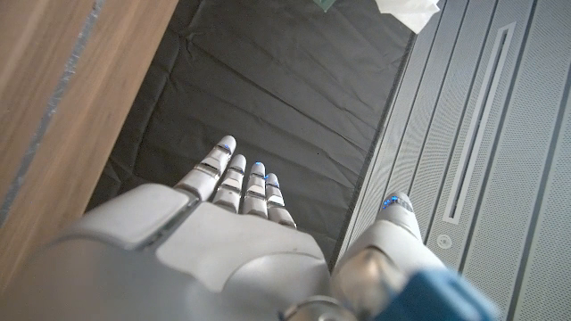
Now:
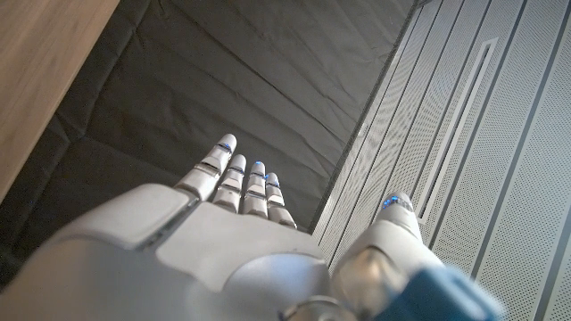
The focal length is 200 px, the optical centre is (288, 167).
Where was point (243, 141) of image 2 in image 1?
[267, 161]
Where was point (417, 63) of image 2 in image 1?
[429, 58]
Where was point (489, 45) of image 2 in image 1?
[506, 31]
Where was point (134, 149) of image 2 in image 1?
[174, 182]
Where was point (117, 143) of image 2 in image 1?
[159, 178]
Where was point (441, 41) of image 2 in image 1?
[452, 33]
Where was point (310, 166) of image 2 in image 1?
[334, 178]
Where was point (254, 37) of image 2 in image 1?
[271, 64]
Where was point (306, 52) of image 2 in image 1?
[320, 70]
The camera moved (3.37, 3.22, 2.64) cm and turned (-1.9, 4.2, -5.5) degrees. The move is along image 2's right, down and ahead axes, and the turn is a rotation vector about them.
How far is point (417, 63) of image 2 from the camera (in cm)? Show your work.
In image 1: (429, 58)
Lens distortion: small, but non-square pixels can throw off triangulation
Depth by eye ≈ 172.5 cm
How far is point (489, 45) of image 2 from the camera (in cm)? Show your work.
In image 1: (506, 31)
Lens distortion: small, but non-square pixels can throw off triangulation
Depth by eye ≈ 127.7 cm
